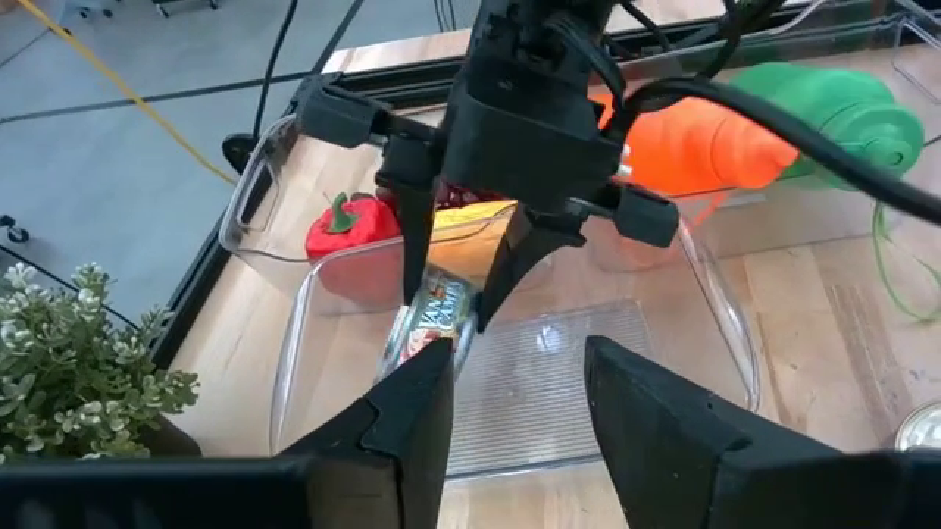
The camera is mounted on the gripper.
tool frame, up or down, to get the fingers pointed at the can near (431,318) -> down
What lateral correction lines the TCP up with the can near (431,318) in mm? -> 33 millimetres left
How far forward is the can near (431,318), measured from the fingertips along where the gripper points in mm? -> ~130 millimetres
